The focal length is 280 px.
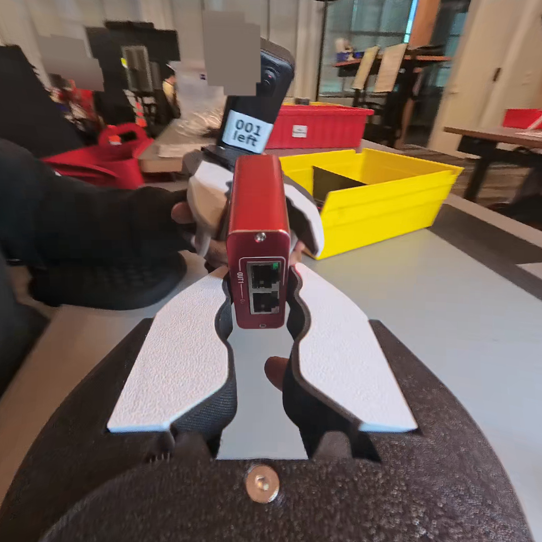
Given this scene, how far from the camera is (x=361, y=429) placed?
61 millimetres

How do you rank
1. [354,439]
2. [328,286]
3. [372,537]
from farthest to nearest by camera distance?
[328,286]
[354,439]
[372,537]

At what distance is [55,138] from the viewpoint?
0.94m

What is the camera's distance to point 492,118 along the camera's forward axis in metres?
4.31

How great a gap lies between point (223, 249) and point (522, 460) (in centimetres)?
26.7

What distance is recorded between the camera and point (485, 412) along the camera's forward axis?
21.6 centimetres

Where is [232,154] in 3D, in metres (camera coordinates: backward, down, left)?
(-0.252, -0.102, 0.034)

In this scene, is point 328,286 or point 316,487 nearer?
point 316,487

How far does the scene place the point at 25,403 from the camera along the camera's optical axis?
0.21 m

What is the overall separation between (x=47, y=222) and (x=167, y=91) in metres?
3.50

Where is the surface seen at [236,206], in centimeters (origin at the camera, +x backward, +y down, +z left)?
(-10.7, -2.4, 1.3)

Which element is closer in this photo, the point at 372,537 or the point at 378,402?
the point at 372,537

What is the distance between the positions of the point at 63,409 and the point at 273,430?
0.547ft

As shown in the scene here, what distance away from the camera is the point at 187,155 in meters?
0.22

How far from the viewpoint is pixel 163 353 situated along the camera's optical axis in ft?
0.26

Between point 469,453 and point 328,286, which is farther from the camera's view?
point 328,286

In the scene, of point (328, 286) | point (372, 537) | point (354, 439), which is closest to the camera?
point (372, 537)

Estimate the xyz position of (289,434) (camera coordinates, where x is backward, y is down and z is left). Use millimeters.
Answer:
(-195, 118, -13)

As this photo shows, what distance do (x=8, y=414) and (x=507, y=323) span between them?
0.47 meters

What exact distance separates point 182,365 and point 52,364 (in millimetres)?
246

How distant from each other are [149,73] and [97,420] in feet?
10.12

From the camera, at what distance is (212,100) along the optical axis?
52.64 inches

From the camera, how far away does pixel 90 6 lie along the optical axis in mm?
4883
